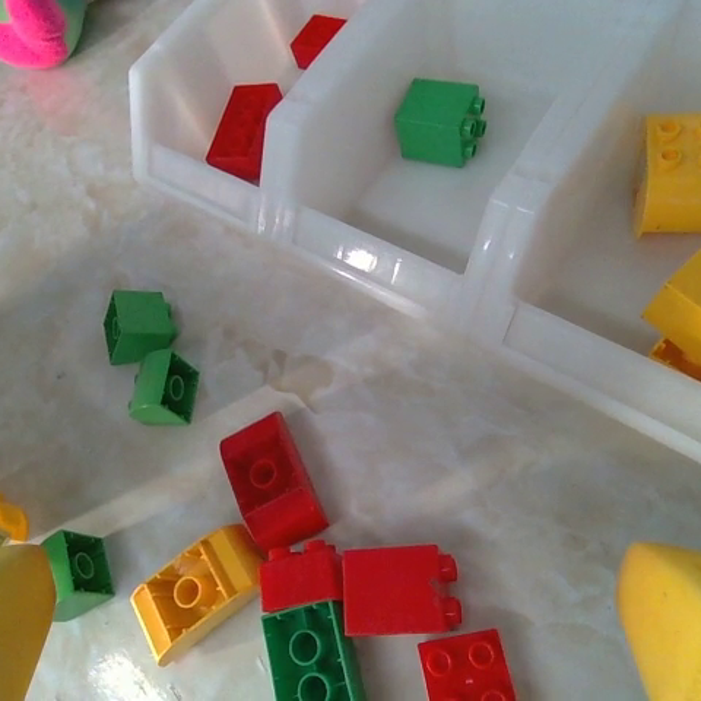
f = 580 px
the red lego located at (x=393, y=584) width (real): 39 mm.
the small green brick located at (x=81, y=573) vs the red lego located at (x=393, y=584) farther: The small green brick.
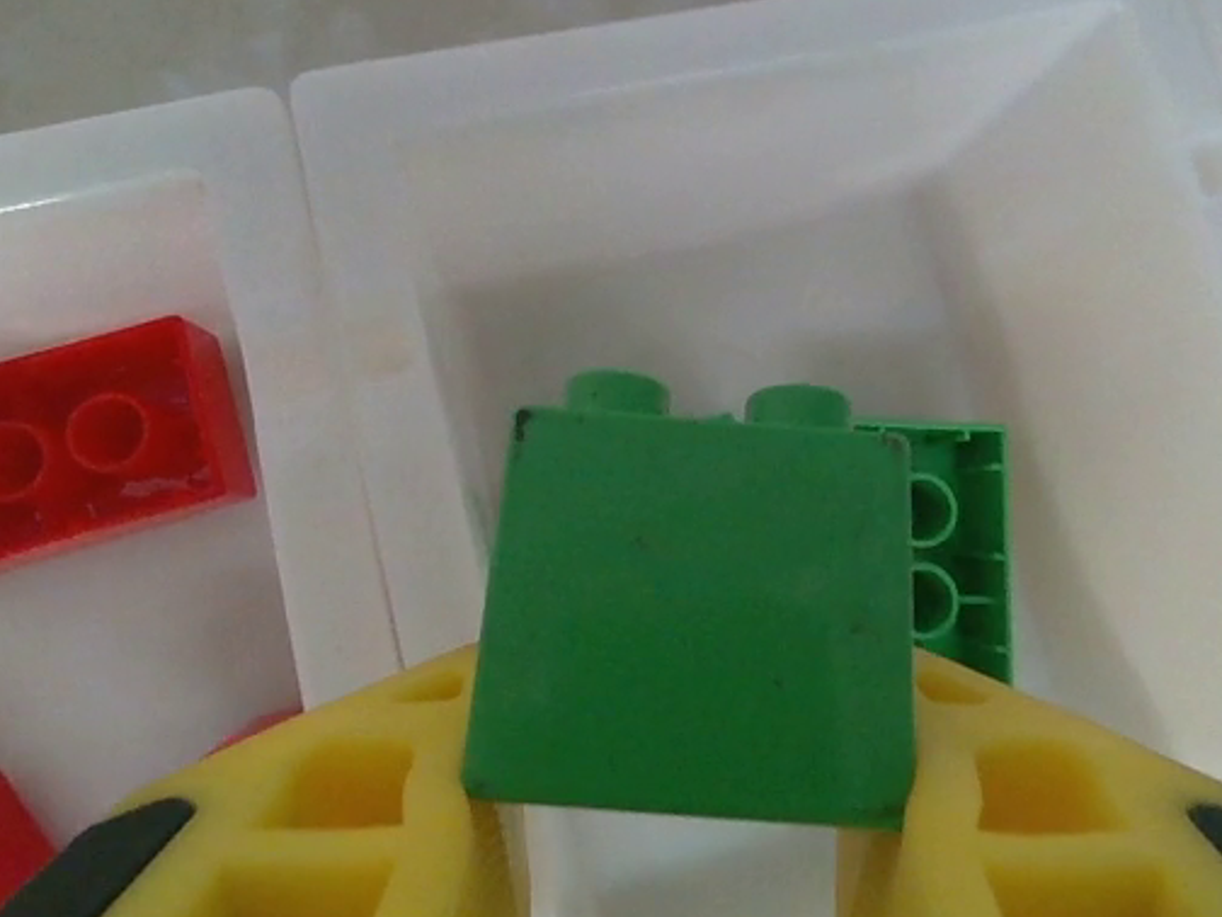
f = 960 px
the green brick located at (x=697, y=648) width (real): 32 mm.
